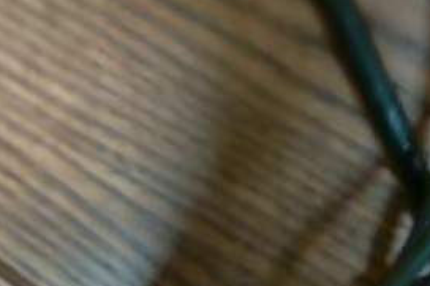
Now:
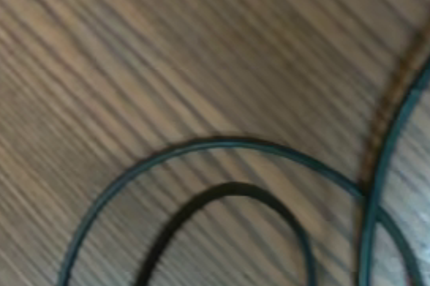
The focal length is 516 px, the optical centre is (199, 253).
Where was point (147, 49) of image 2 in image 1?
out of view
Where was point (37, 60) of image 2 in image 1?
out of view
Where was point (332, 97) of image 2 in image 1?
out of view
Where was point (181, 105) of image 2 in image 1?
out of view
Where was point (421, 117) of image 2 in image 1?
out of view
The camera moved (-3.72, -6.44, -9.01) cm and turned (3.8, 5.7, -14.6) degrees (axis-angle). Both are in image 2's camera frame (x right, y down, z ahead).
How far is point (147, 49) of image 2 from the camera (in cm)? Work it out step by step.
In image 1: out of view, so can't triangulate
Estimated depth ≈ 17.7 cm
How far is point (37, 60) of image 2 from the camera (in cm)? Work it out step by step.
In image 1: out of view, so can't triangulate
Estimated depth ≈ 18.6 cm
